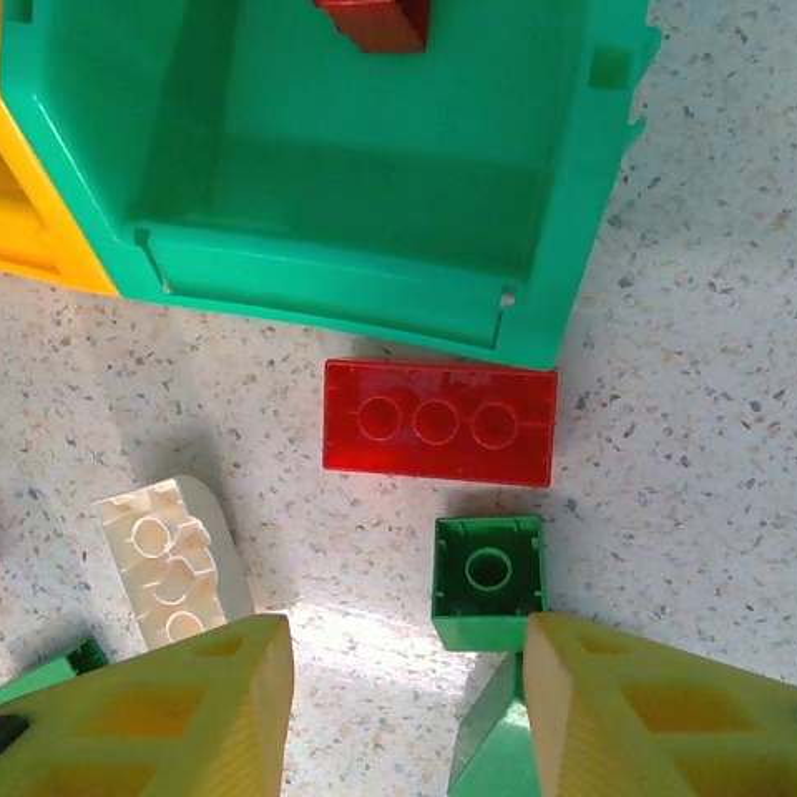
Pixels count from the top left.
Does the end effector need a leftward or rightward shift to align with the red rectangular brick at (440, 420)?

Right.

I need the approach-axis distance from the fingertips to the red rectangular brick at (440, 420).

9.2 cm.

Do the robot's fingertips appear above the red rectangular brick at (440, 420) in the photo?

No.

